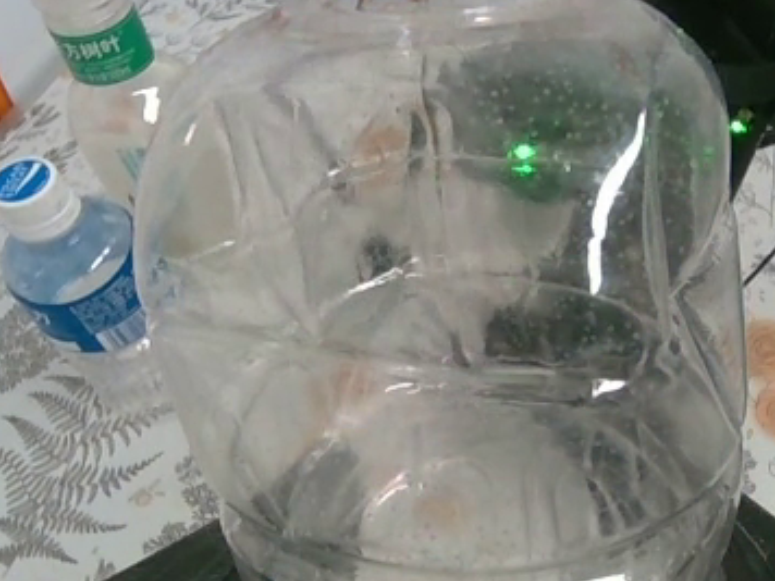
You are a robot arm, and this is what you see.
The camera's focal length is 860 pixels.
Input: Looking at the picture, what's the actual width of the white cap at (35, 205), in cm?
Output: 3.1
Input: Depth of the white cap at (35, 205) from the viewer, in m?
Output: 0.354
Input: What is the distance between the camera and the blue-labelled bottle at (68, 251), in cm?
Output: 37.4
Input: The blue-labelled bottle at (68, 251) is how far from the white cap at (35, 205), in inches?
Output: 1.0
